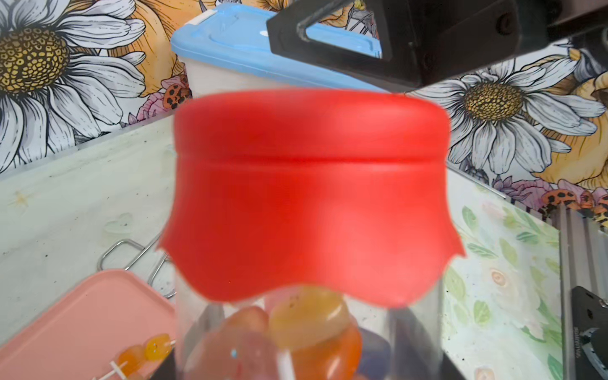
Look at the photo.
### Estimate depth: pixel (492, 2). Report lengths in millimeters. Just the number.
106

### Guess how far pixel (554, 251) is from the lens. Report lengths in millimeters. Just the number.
490

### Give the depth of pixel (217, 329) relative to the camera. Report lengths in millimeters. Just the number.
71

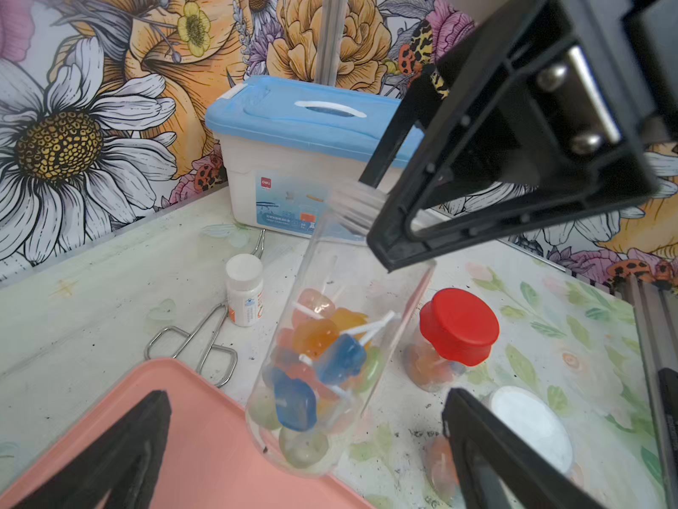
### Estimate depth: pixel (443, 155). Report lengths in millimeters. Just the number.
99

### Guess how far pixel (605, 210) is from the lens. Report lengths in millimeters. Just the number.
97

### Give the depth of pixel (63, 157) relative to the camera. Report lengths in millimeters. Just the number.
358

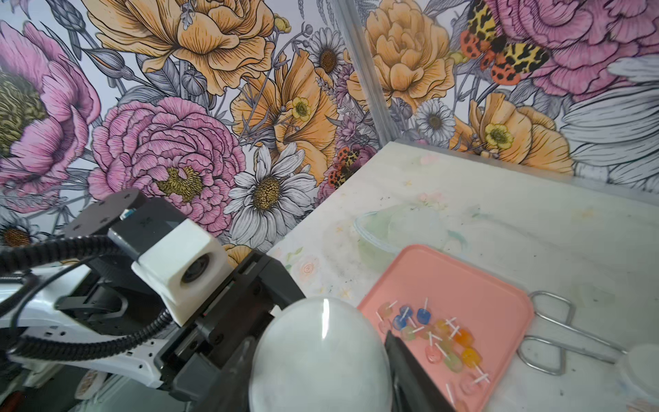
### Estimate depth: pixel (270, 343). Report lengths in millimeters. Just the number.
88

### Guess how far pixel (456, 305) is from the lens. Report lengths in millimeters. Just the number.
381

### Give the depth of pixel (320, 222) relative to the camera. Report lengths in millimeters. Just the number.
703

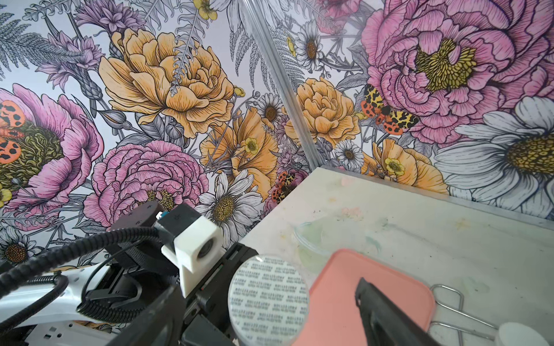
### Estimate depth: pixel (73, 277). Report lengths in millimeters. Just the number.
259

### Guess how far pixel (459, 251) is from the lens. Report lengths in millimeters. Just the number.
412

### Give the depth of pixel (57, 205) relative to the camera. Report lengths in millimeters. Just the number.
516

